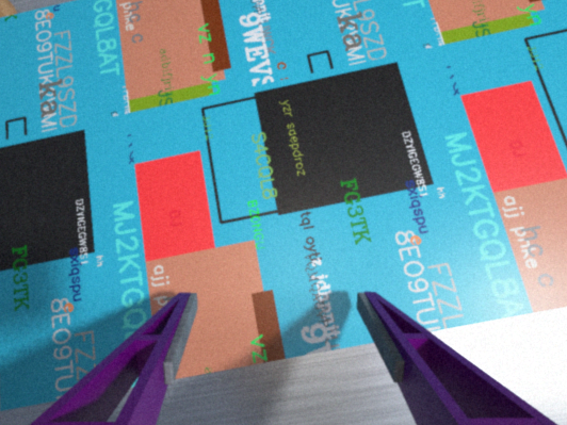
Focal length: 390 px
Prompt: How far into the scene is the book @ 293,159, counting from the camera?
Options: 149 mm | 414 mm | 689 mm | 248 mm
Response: 149 mm

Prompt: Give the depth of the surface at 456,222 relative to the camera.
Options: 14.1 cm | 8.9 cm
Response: 14.1 cm

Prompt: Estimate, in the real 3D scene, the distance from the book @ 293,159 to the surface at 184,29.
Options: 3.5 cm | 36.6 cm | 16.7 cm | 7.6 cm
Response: 7.6 cm

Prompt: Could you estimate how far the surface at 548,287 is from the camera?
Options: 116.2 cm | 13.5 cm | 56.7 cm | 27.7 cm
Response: 13.5 cm

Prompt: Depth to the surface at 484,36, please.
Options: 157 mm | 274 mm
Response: 157 mm

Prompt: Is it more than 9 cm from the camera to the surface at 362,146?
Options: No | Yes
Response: Yes

